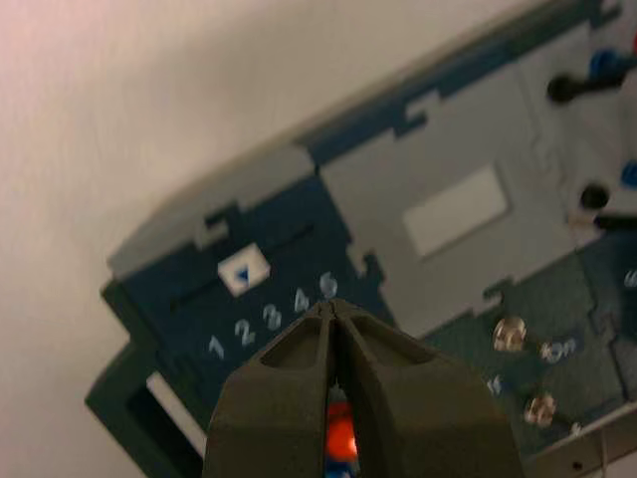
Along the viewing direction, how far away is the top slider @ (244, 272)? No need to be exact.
From where the picture was taken, the top slider @ (244, 272) is about 8 in away.
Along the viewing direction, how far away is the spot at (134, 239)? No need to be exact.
From where the picture was taken, the spot at (134, 239) is about 8 in away.
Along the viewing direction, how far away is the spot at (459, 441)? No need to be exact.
From where the picture was taken, the spot at (459, 441) is about 3 in away.
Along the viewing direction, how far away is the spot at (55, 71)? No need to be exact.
From where the picture was taken, the spot at (55, 71) is about 9 in away.
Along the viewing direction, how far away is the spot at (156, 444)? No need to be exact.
From where the picture was taken, the spot at (156, 444) is about 8 in away.
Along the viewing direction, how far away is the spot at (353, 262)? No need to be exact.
From where the picture was taken, the spot at (353, 262) is about 8 in away.
